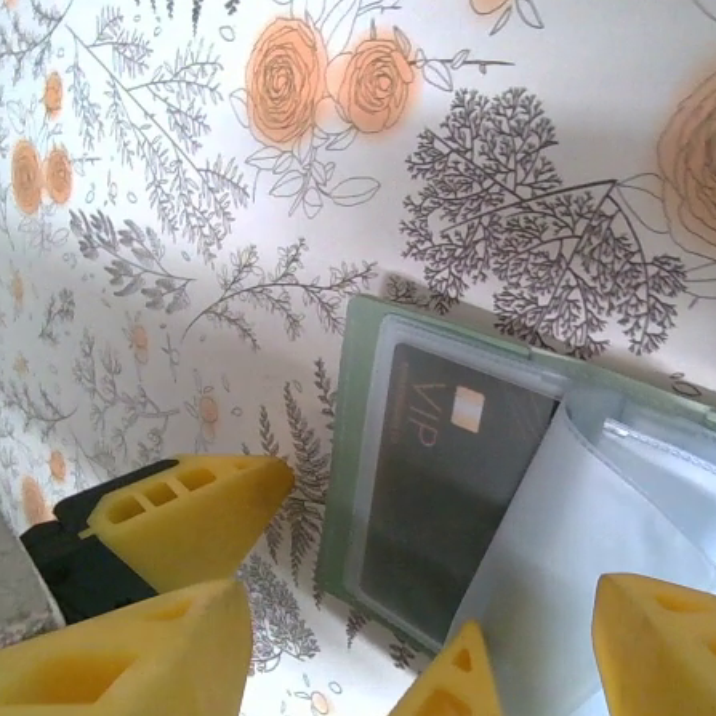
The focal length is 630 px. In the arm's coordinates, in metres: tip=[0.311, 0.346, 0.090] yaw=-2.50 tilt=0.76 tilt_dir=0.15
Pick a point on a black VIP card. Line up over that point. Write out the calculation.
Black VIP card: at (462, 434)
Spot straight below the gripper: (598, 496)
Gap right in the picture: about -0.038 m
Gap up in the picture: about 0.009 m
Picture right, in the arm's axes = (cos(yaw), sin(yaw)) = (cos(-2.50), sin(-2.50)) = (-0.801, -0.598)
Picture up, in the arm's axes = (-sin(yaw), cos(yaw)) = (0.598, -0.801)
Move = gap right * picture right + gap up * picture up = -0.038 * (-0.801, -0.598) + 0.009 * (0.598, -0.801) = (0.036, 0.016) m
Goal = tip + move = (0.311, 0.346) + (0.036, 0.016) = (0.347, 0.362) m
Length of the move = sqrt(0.036^2 + 0.016^2) = 0.039 m
Lined up before moving (within 0.02 m)? 0.039 >= 0.02, so no
